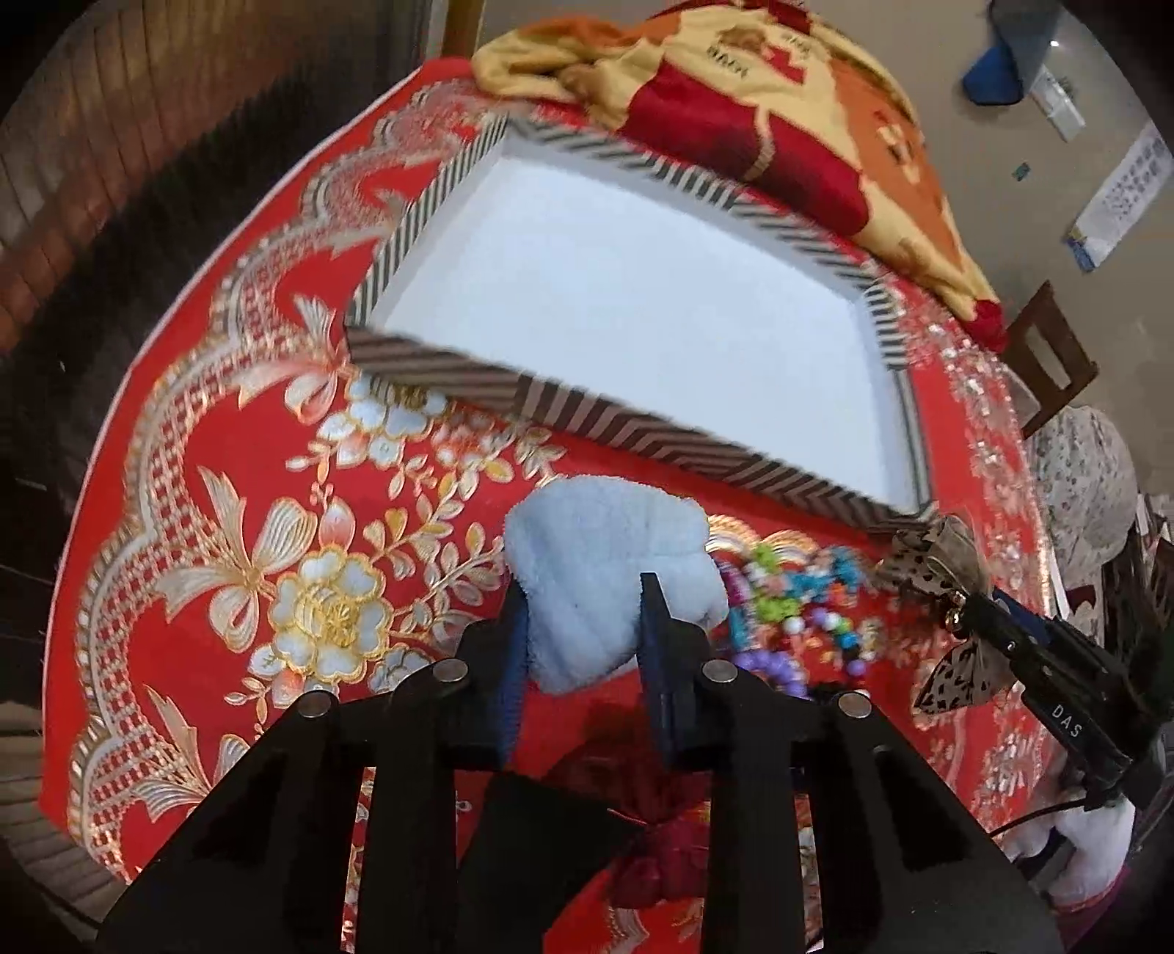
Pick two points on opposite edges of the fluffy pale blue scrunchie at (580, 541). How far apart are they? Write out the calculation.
Actual size ≈ 4.9 cm
Opposite edges: (588, 476), (633, 656)
Size in pixels = √((633 − 588)² + (656 − 476)²) = 186 px
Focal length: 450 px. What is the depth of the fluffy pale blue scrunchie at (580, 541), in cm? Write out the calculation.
Distance from the camera = focal length × actual size / size in pixels = 450 × 4.9 / 186 = 11.9 cm
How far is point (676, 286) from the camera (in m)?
0.261
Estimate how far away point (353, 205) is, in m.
0.225
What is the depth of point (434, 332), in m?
0.203
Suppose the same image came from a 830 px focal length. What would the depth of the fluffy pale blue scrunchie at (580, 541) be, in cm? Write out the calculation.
Distance from the camera = focal length × actual size / size in pixels = 830 × 4.9 / 186 = 21.9 cm
